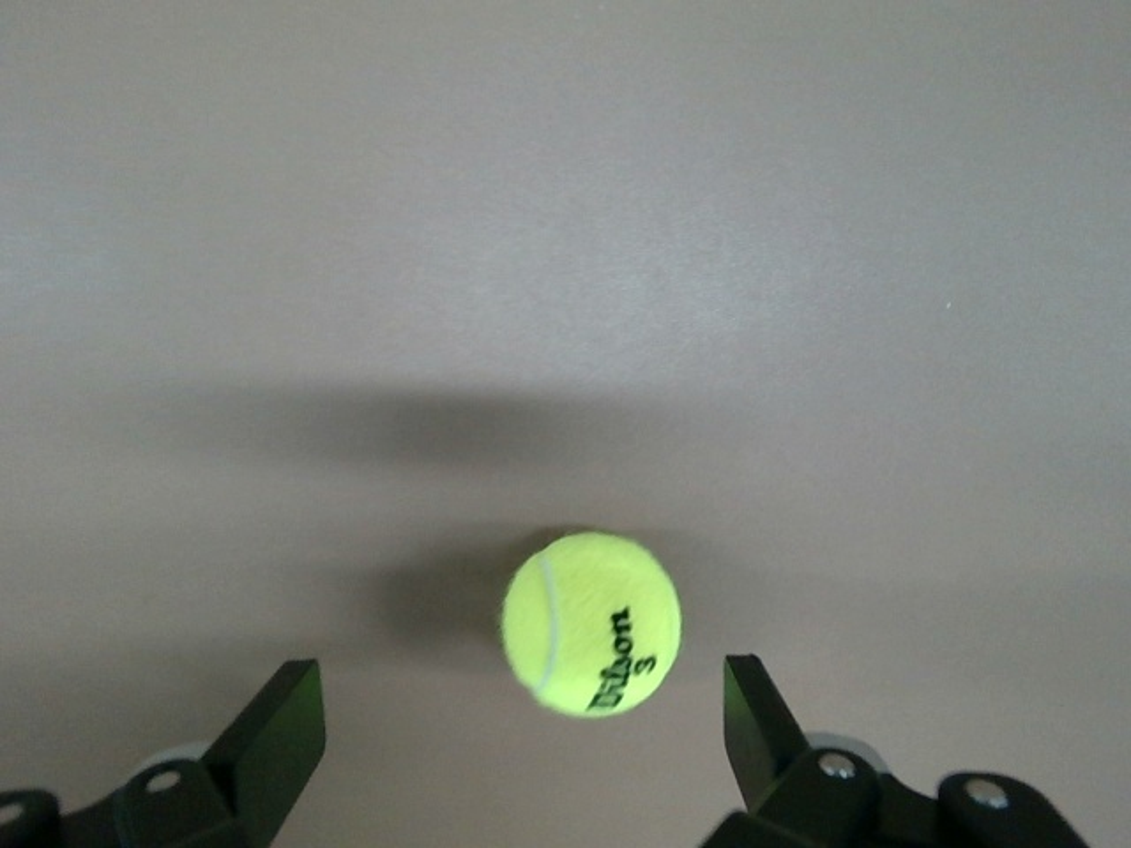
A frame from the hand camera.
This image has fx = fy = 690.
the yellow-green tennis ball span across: 7 centimeters
